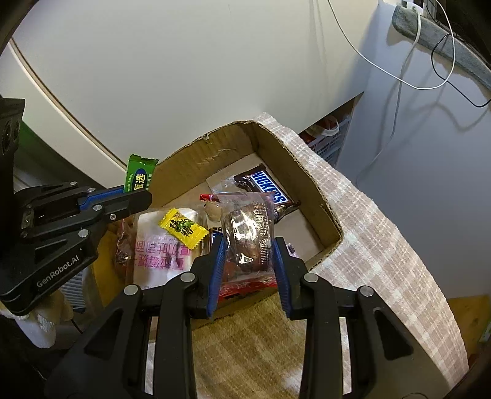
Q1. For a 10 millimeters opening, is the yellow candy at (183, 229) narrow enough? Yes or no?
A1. No

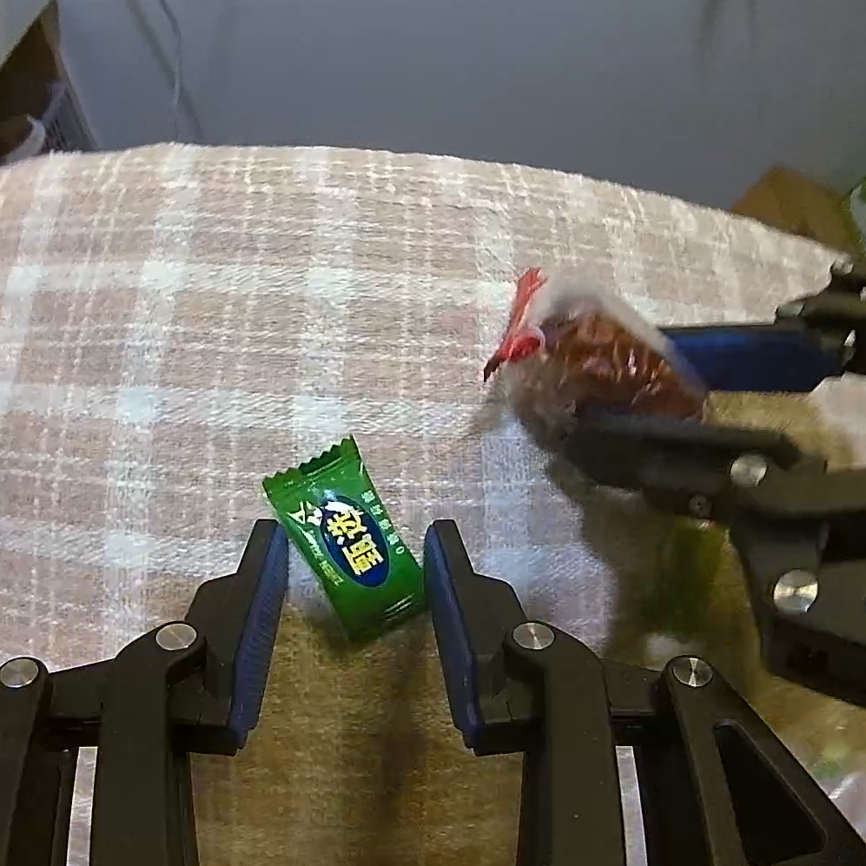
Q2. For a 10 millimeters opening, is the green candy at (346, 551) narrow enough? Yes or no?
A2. No

